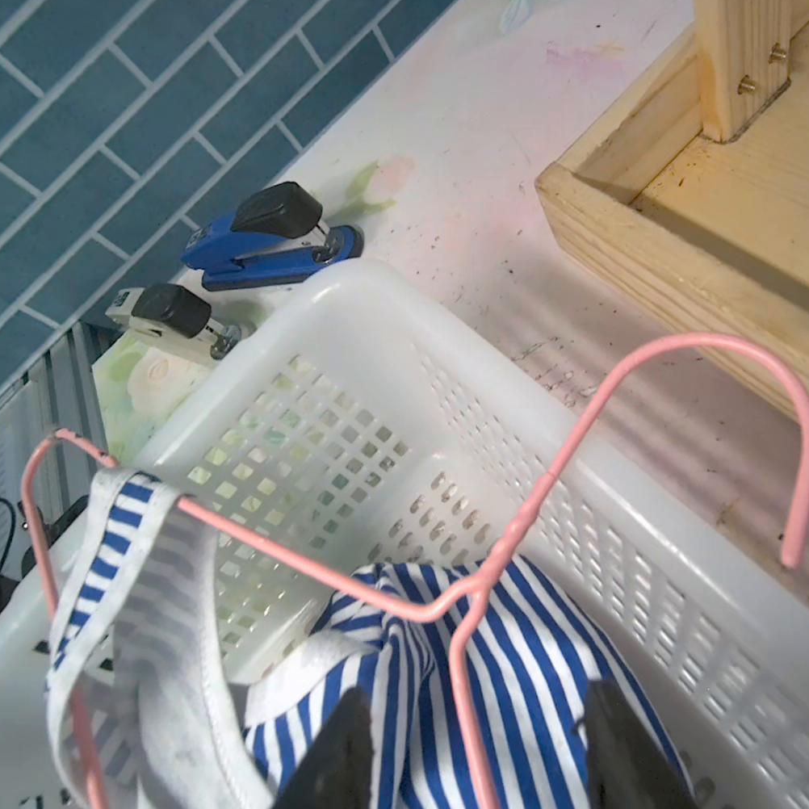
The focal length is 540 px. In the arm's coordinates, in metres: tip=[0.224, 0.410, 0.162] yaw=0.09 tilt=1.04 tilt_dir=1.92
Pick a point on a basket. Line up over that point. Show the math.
Basket: pixel (369, 438)
Going straight down, the gripper lands at: (619, 720)
Gap right in the picture ≈ -0.097 m
Gap up in the picture ≈ 0.111 m
Picture right, in the arm's axes = (cos(yaw), sin(yaw)) = (cos(0.09), sin(0.09)) = (0.996, 0.090)
Picture up, in the arm's axes = (-sin(yaw), cos(yaw)) = (-0.090, 0.996)
Move = gap right × picture right + gap up × picture up = -0.097 × (0.996, 0.090) + 0.111 × (-0.090, 0.996) = (-0.107, 0.102) m
Goal = tip + move = (0.224, 0.410) + (-0.107, 0.102) = (0.117, 0.512) m
Length of the move = √((-0.107)² + 0.102²) = 0.148 m
Lined up to begin with (within 0.02 m)? 0.148 ≥ 0.02, so no
